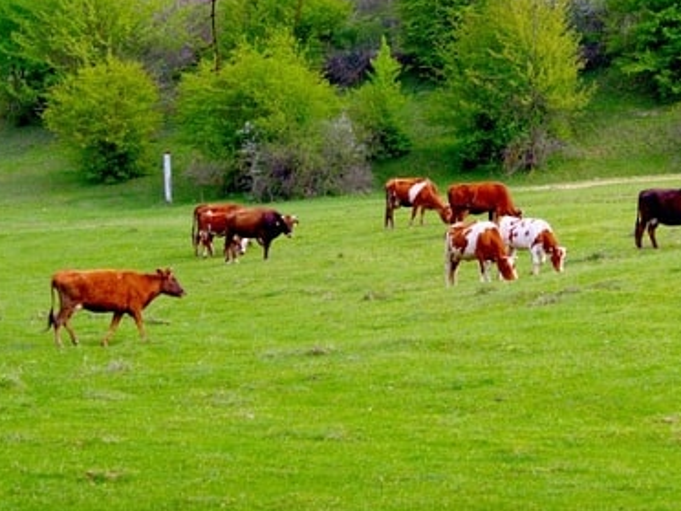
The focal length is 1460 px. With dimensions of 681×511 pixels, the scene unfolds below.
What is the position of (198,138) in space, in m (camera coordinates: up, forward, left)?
(6.36, 80.06, 7.66)

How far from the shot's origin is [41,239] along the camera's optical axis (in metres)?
55.2

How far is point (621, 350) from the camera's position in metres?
25.5

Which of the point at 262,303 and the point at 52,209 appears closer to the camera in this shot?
the point at 262,303

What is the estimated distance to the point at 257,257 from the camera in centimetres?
4572

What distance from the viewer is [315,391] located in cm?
2483

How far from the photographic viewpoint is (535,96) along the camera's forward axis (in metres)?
79.3

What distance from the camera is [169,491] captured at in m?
17.6

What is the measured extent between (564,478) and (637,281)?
47.7ft

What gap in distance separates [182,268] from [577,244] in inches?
475

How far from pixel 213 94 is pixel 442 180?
1321cm

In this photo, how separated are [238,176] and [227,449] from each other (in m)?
58.9

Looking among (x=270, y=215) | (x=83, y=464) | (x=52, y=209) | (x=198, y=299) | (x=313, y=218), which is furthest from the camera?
(x=52, y=209)

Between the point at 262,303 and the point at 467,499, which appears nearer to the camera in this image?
the point at 467,499

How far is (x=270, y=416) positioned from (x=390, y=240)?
77.1ft

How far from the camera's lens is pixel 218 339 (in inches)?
1225

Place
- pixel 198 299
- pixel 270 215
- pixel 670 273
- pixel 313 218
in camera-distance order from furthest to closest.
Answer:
pixel 313 218 → pixel 270 215 → pixel 198 299 → pixel 670 273

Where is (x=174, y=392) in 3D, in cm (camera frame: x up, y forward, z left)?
(-237, 2552, 284)

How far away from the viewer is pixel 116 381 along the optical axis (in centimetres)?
2675

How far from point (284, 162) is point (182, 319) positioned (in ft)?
128

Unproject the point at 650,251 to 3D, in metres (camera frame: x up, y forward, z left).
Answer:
(0.09, 36.99, -7.96)

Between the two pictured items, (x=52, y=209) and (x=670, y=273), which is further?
(x=52, y=209)

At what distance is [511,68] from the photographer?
78918 mm
